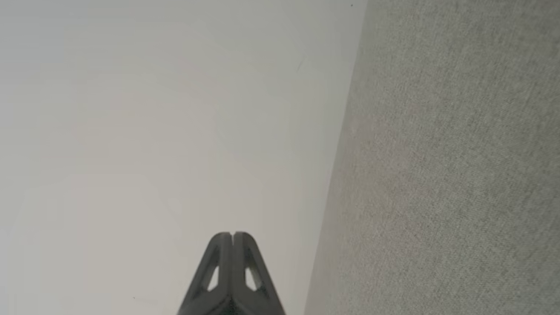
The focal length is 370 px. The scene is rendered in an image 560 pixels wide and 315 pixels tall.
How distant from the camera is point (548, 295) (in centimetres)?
15.6

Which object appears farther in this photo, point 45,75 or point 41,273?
point 41,273

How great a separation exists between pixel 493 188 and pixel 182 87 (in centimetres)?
49.4

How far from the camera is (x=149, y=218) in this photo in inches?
26.95

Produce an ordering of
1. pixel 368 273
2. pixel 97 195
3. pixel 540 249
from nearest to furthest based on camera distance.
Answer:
pixel 540 249, pixel 368 273, pixel 97 195

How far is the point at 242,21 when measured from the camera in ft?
1.830

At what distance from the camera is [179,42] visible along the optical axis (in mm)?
557

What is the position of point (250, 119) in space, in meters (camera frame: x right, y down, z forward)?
(-0.051, -0.064, 0.628)

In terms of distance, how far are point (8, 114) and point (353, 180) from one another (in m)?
0.569

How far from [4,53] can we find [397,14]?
1.854 feet

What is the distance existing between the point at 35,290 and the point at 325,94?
2.428 feet

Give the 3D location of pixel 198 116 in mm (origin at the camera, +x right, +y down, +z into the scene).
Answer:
(-138, -69, 612)

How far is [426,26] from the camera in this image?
0.248 meters

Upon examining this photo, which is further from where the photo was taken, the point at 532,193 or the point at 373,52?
the point at 373,52

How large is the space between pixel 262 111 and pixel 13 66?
1.326 feet

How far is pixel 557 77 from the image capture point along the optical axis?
0.157m

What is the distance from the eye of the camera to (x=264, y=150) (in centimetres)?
65.7

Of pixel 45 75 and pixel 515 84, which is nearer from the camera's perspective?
pixel 515 84

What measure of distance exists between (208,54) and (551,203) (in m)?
0.501

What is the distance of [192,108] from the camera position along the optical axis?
605 mm

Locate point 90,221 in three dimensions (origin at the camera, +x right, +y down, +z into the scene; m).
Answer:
(-0.367, 0.124, 0.667)

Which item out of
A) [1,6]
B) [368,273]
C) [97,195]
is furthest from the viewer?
[97,195]

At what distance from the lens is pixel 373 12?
1.127 ft
